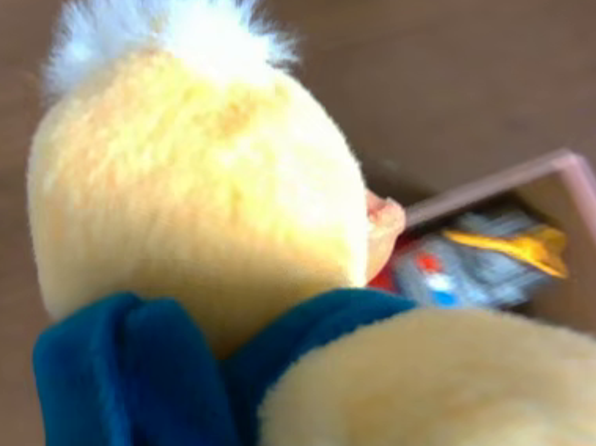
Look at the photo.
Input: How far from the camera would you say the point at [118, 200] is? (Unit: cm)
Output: 6.9 cm
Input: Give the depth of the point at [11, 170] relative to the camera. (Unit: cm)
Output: 31.7 cm
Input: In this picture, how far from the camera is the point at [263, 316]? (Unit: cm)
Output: 7.1 cm
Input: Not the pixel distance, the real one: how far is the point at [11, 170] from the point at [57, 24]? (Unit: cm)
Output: 11.0 cm
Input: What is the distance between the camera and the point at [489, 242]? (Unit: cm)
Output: 27.4 cm
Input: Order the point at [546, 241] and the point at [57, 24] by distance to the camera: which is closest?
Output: The point at [546, 241]
